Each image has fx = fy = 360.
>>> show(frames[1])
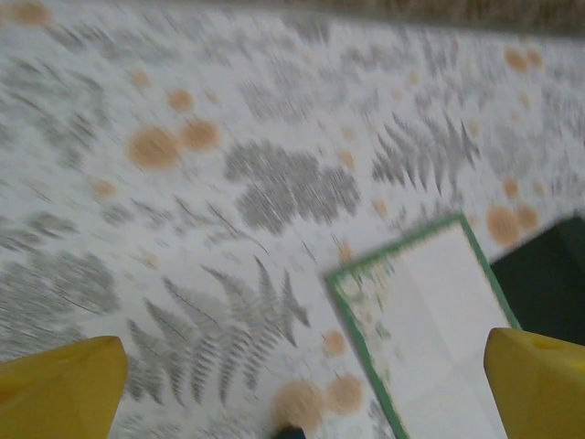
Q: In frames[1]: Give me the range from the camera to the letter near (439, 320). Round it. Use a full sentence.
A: The camera is separated from the letter near (439, 320) by 0.33 m.
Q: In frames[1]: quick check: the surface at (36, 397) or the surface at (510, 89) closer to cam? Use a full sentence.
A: Between the surface at (36, 397) and the surface at (510, 89), the one more in the foreground is the surface at (36, 397).
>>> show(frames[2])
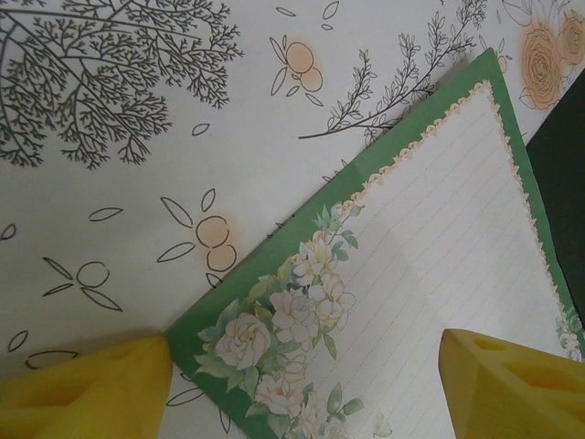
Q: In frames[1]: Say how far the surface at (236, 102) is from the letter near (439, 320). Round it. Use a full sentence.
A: distance from the surface at (236, 102) to the letter near (439, 320) is roughly 0.28 m
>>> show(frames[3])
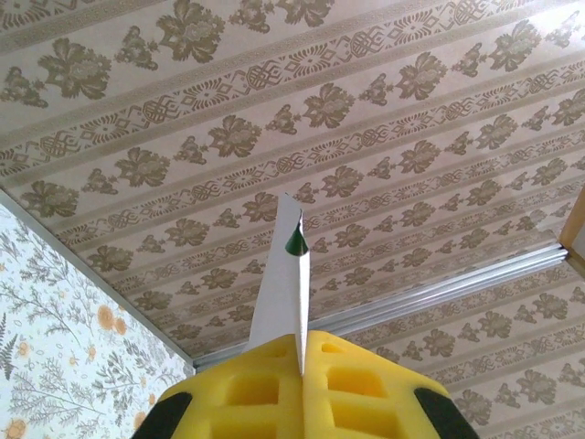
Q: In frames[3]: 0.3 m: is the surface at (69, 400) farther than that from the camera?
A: Yes.
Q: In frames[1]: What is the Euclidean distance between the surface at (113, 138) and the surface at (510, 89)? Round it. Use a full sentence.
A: The direct distance between the surface at (113, 138) and the surface at (510, 89) works out to 0.49 m.
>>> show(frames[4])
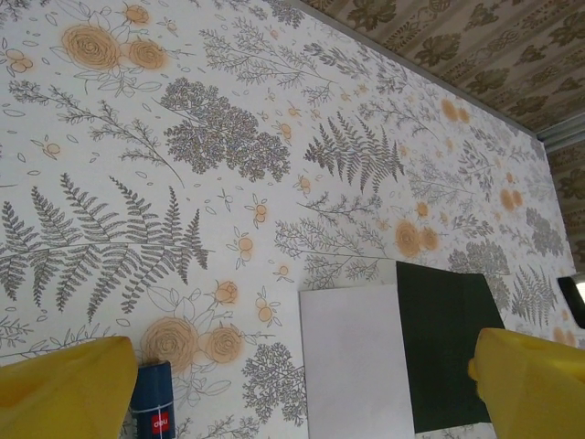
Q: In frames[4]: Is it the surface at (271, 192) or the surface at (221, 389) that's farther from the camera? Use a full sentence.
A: In terms of distance to the camera, between the surface at (271, 192) and the surface at (221, 389) the larger belongs to the surface at (271, 192).
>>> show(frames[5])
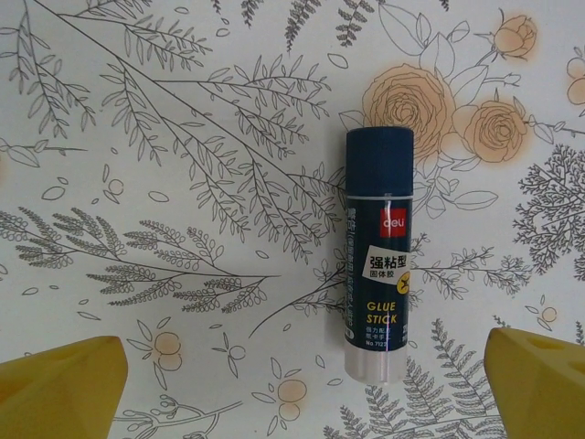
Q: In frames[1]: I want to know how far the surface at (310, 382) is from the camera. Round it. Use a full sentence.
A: By my estimate, the surface at (310, 382) is 0.28 m from the camera.
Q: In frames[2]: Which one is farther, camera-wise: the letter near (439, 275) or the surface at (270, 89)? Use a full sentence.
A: As for the letter near (439, 275) and the surface at (270, 89), the farther away is the letter near (439, 275).
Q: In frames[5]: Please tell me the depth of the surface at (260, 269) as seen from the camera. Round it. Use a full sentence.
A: From where the picture was taken, the surface at (260, 269) is about 0.15 m away.
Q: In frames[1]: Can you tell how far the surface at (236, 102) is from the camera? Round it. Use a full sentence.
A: The photo places the surface at (236, 102) at a depth of 0.34 m.
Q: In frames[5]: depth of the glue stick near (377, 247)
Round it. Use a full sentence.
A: Measured from the camera, the glue stick near (377, 247) is 0.13 m away.
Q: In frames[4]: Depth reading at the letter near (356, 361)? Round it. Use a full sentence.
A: Seen from the camera, the letter near (356, 361) lies at a depth of 0.30 m.
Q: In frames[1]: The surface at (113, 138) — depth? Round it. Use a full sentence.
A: The range from the camera to the surface at (113, 138) is 0.29 m.
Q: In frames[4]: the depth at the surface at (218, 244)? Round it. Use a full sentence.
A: The surface at (218, 244) lies at roughly 0.29 m from the camera.
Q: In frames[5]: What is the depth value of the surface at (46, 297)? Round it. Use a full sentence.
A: The surface at (46, 297) has a depth from the camera of 0.14 m.
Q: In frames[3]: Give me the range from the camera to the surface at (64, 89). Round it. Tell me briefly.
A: The depth of the surface at (64, 89) is 0.40 m.
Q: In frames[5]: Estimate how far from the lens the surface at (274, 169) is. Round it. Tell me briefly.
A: The surface at (274, 169) sits 0.15 m from the camera.
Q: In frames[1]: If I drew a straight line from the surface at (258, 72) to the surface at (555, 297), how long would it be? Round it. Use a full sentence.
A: The vector from the surface at (258, 72) to the surface at (555, 297) has a length of 0.39 m.
